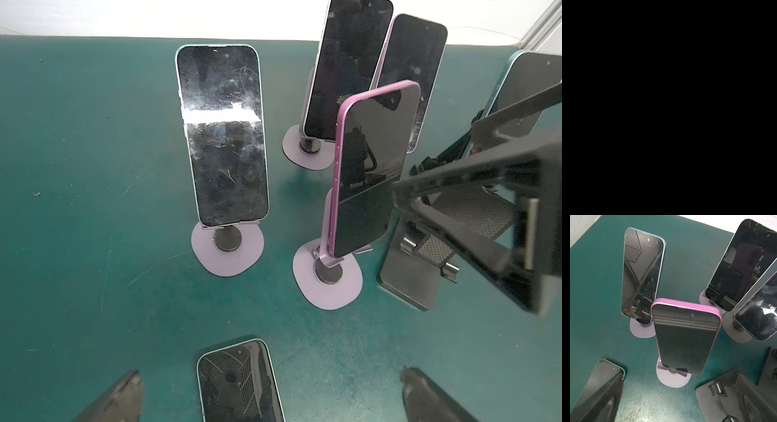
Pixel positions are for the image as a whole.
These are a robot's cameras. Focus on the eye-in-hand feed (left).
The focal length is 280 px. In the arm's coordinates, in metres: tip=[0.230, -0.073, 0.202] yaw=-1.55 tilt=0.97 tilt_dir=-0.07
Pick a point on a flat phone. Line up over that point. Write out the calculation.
Flat phone: at (244, 411)
Where the gripper would land: (242, 390)
Gap right in the picture ≈ 0.003 m
Gap up in the picture ≈ -0.016 m
Picture right, in the arm's axes = (cos(yaw), sin(yaw)) = (cos(-1.55), sin(-1.55)) = (0.021, -1.000)
Picture up, in the arm's axes = (-sin(yaw), cos(yaw)) = (1.000, 0.021)
Move = gap right × picture right + gap up × picture up = 0.003 × (0.021, -1.000) + (-0.016) × (1.000, 0.021) = (-0.016, -0.003) m
Goal = tip + move = (0.230, -0.073) + (-0.016, -0.003) = (0.214, -0.076) m
Length of the move = √((-0.016)² + (-0.003)²) = 0.016 m
Lined up before the move (within 0.02 m)? 0.016 < 0.02, so yes
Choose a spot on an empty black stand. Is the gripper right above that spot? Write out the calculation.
Empty black stand: at (415, 267)
Where the gripper would land: (242, 390)
Gap right in the picture ≈ 0.212 m
Gap up in the picture ≈ 0.126 m
Picture right, in the arm's axes = (cos(yaw), sin(yaw)) = (cos(-1.55), sin(-1.55)) = (0.021, -1.000)
Picture up, in the arm's axes = (-sin(yaw), cos(yaw)) = (1.000, 0.021)
Move = gap right × picture right + gap up × picture up = 0.212 × (0.021, -1.000) + 0.126 × (1.000, 0.021) = (0.130, -0.209) m
Goal = tip + move = (0.230, -0.073) + (0.130, -0.209) = (0.360, -0.282) m
Length of the move = √(0.130² + (-0.209)²) = 0.246 m
Lined up (within 0.02 m)? 0.246 ≥ 0.02, so no
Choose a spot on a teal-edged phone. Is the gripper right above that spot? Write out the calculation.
Teal-edged phone: at (224, 134)
Where the gripper would land: (242, 390)
Gap right in the picture ≈ -0.030 m
Gap up in the picture ≈ 0.190 m
Picture right, in the arm's axes = (cos(yaw), sin(yaw)) = (cos(-1.55), sin(-1.55)) = (0.021, -1.000)
Picture up, in the arm's axes = (-sin(yaw), cos(yaw)) = (1.000, 0.021)
Move = gap right × picture right + gap up × picture up = -0.030 × (0.021, -1.000) + 0.190 × (1.000, 0.021) = (0.189, 0.034) m
Goal = tip + move = (0.230, -0.073) + (0.189, 0.034) = (0.419, -0.039) m
Length of the move = √(0.189² + 0.034²) = 0.192 m
Lined up (within 0.02 m)? 0.192 ≥ 0.02, so no
